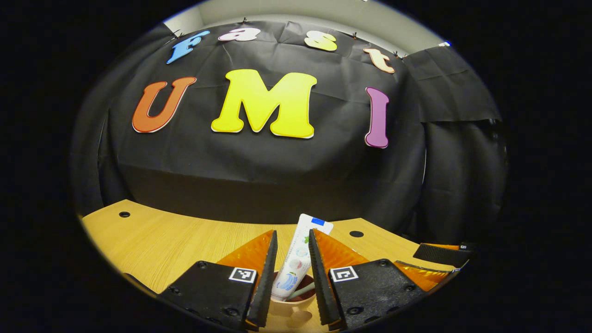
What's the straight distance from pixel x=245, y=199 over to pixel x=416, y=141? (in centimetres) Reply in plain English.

Looks like 73.0 cm.

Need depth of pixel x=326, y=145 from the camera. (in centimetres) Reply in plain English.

Around 48.7 cm.

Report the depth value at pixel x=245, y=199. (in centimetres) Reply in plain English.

Looks like 44.6 cm.

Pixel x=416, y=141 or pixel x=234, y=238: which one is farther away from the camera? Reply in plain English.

Farther: pixel x=416, y=141

